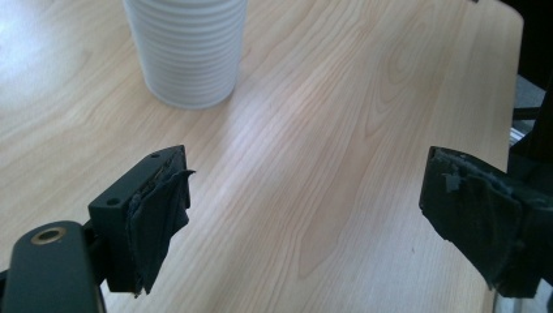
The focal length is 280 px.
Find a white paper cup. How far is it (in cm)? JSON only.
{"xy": [187, 31], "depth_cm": 15.3}
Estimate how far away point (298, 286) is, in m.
0.170
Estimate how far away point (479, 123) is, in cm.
27.4
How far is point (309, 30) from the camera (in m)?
0.286
